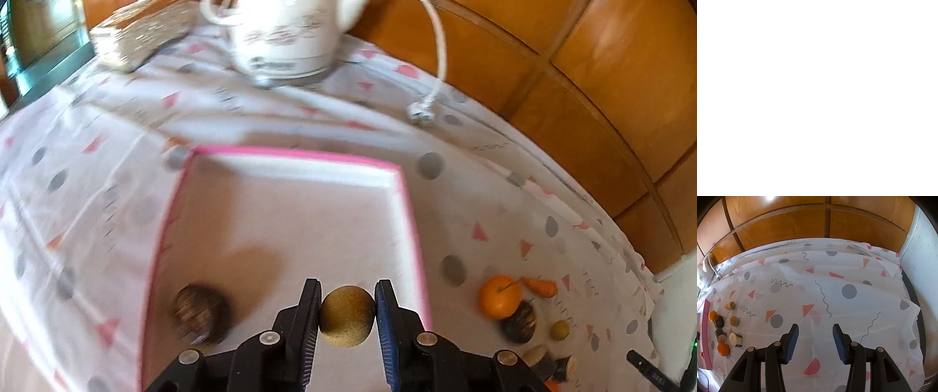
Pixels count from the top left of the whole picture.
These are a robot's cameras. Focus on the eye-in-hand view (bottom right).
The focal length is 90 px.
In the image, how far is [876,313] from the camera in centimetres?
16.6

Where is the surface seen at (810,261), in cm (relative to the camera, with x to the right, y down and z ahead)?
(-1.3, -10.6, 23.2)

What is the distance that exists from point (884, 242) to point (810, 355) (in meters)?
0.48

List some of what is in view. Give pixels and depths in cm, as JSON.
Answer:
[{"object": "patterned tablecloth", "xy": [832, 289], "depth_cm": 18.9}]

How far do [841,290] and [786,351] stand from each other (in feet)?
0.49

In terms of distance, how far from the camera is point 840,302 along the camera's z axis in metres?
0.19

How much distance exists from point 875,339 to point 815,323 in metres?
0.13

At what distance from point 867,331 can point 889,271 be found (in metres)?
0.21

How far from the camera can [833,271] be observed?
229 millimetres

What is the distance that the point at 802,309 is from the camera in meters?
0.19

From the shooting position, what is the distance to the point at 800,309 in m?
0.19

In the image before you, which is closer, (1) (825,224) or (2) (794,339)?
(2) (794,339)

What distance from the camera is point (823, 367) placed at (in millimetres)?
136

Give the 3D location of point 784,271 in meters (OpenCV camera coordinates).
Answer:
(-0.083, -0.079, 0.228)

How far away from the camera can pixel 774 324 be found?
0.577 ft

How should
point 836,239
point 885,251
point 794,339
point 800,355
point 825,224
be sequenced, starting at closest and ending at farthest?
1. point 794,339
2. point 800,355
3. point 885,251
4. point 825,224
5. point 836,239

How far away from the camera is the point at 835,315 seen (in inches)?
7.11

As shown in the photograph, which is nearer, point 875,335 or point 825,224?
point 875,335
